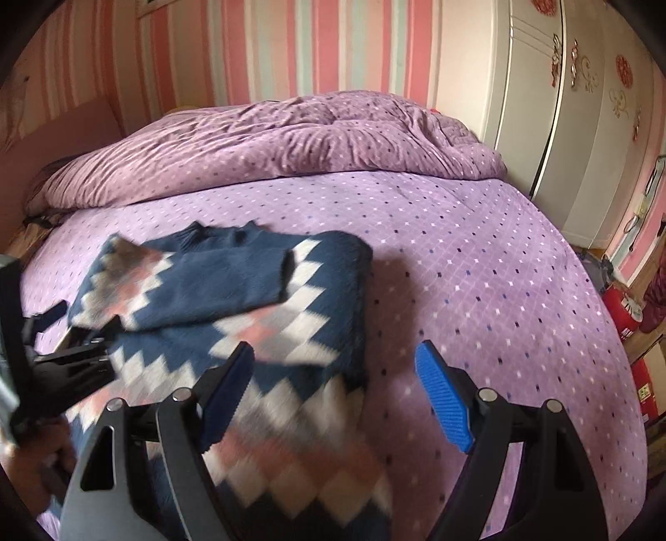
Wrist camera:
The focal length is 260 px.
Input: Where along the depth axis is pixel 433,95, counting from the camera?
Output: 46.1in.
Input: Is the dotted purple bedspread near 479,271 nearer the camera than the bunched purple duvet near 271,154 is? Answer yes or no.
Output: Yes.
Input: need distance the bunched purple duvet near 271,154 to pixel 433,95
Output: 47.9in.
